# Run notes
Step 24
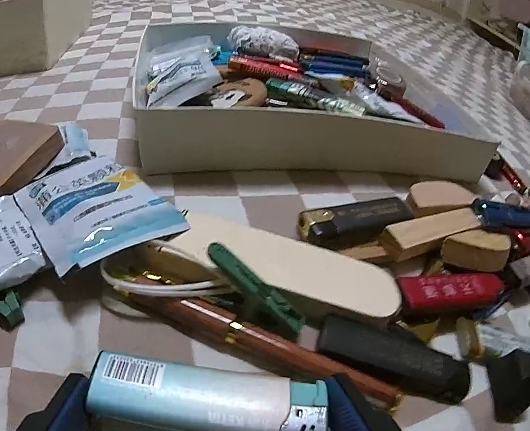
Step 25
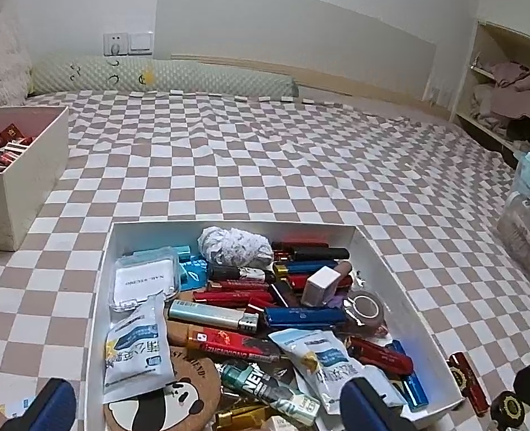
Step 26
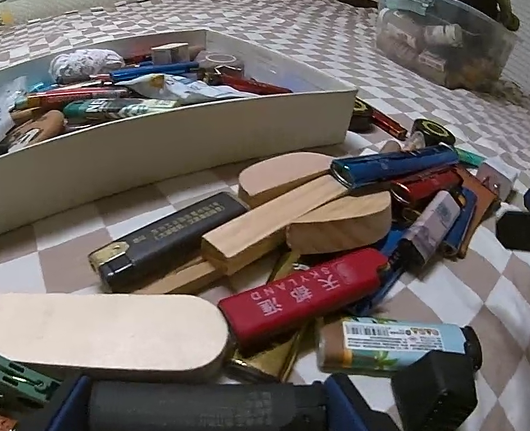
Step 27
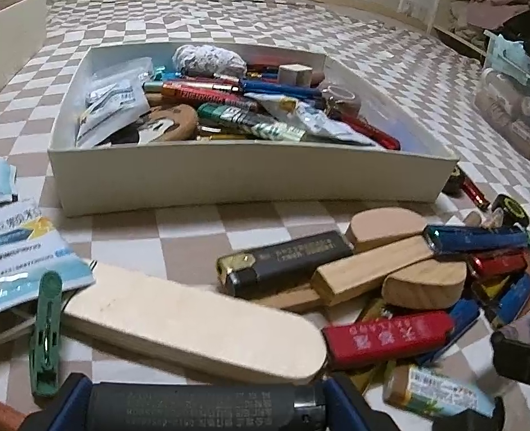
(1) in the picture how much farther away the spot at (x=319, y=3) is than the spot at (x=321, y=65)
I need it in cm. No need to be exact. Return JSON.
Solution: {"estimate_cm": 78}
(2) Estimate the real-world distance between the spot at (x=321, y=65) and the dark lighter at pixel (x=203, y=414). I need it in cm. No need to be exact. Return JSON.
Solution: {"estimate_cm": 47}
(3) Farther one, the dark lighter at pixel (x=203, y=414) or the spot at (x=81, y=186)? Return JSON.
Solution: {"estimate": "spot at (x=81, y=186)"}
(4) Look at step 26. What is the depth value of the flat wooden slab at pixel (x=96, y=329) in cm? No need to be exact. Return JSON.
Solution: {"estimate_cm": 11}
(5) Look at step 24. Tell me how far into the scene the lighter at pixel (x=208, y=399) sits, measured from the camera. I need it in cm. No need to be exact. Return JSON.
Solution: {"estimate_cm": 9}
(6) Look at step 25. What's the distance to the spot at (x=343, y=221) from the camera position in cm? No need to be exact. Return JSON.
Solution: {"estimate_cm": 55}
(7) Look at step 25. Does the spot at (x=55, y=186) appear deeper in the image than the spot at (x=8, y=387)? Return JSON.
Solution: {"estimate": true}
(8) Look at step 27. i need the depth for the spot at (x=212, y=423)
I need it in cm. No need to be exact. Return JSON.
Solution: {"estimate_cm": 9}
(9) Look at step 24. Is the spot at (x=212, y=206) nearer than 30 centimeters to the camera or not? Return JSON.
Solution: {"estimate": true}
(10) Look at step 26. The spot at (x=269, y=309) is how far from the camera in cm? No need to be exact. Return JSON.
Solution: {"estimate_cm": 12}
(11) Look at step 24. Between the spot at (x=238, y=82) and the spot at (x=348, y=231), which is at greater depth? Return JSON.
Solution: {"estimate": "spot at (x=238, y=82)"}
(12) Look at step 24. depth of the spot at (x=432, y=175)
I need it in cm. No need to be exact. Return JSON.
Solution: {"estimate_cm": 28}
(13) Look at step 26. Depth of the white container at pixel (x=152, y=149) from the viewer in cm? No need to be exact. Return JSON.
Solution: {"estimate_cm": 19}
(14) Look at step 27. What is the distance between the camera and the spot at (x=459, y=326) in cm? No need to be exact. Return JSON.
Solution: {"estimate_cm": 18}
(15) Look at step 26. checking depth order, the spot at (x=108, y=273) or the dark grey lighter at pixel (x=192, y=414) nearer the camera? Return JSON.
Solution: {"estimate": "dark grey lighter at pixel (x=192, y=414)"}
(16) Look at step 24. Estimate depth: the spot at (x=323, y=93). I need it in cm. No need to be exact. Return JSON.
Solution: {"estimate_cm": 27}
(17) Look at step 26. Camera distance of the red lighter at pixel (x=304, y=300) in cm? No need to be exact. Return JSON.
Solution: {"estimate_cm": 13}
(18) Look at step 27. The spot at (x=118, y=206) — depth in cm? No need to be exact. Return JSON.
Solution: {"estimate_cm": 20}
